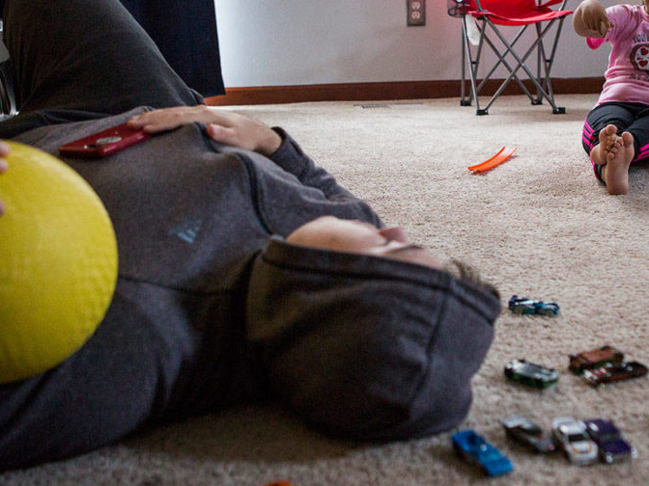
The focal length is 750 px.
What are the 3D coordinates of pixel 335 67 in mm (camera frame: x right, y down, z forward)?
(60, -930, 3949)

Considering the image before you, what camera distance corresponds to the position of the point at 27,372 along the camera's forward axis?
72 centimetres

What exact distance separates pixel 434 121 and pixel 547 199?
138cm

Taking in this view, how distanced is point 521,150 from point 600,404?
165 centimetres

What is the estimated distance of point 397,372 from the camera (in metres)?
0.73

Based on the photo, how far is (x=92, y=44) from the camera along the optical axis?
140 cm

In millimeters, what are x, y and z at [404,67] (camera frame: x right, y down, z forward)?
(429, -949, 3996)

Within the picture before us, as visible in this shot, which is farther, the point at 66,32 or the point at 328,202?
the point at 66,32

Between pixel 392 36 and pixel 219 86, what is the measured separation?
97 centimetres

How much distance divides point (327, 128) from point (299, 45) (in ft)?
3.59

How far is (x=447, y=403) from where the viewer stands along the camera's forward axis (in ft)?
2.55

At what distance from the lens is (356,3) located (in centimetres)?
386

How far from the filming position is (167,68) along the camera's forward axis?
1.46 m

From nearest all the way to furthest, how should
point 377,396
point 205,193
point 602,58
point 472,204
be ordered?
1. point 377,396
2. point 205,193
3. point 472,204
4. point 602,58

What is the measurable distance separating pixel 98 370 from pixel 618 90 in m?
1.90

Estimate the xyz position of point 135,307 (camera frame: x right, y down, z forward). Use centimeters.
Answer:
(-20, 7, 80)

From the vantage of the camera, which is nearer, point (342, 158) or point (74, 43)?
point (74, 43)

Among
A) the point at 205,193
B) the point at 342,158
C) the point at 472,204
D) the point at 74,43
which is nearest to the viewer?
the point at 205,193

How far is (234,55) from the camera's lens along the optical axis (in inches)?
152

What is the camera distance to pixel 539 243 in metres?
1.45

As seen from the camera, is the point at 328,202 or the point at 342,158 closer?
the point at 328,202

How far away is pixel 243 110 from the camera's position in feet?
12.1

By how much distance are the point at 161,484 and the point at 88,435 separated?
10 centimetres
